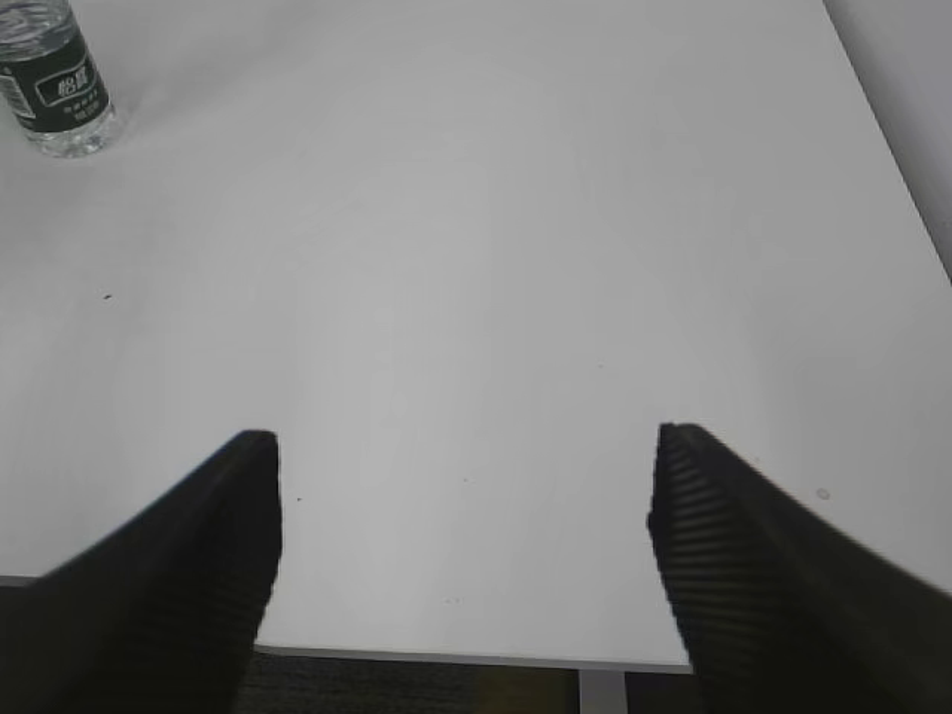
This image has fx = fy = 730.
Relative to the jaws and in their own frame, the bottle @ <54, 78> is 24.2 cm left, 2.8 cm up and 36.9 cm forward.
